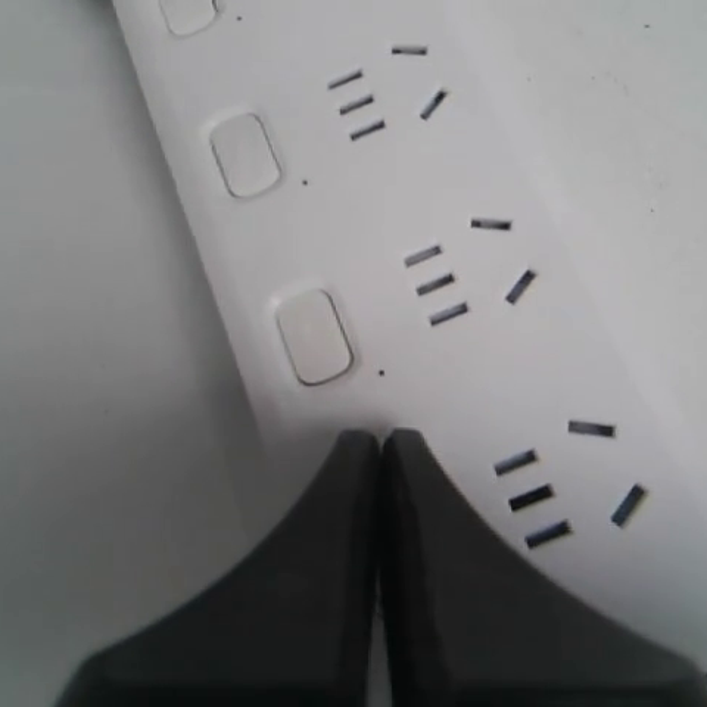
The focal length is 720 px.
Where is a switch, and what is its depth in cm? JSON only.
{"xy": [314, 336], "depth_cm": 12.7}
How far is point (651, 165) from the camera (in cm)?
13.9
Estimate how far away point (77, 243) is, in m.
0.150
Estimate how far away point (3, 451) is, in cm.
14.4
